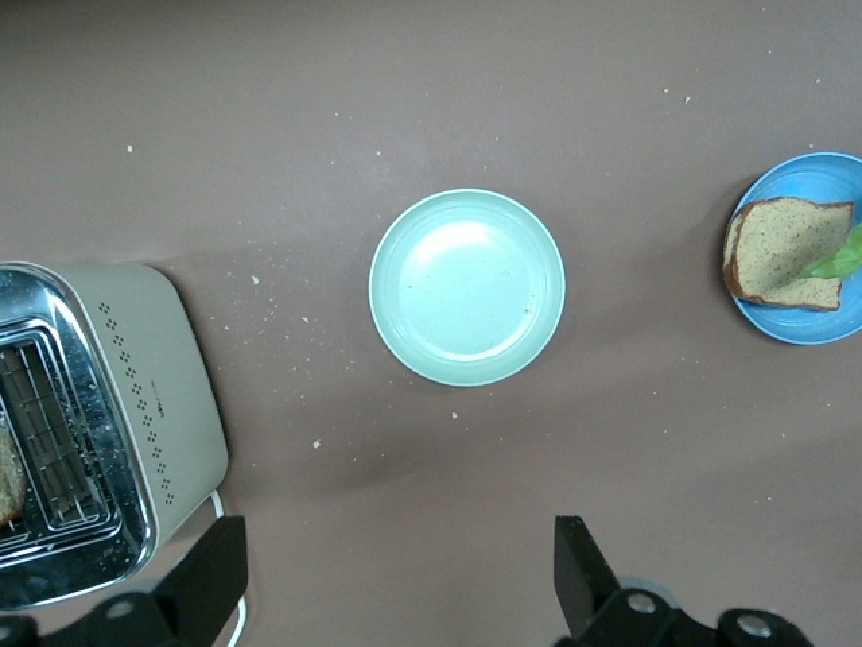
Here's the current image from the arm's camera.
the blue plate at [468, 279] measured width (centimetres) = 19.7
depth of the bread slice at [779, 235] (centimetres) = 51.4
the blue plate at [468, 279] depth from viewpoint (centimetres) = 54.3
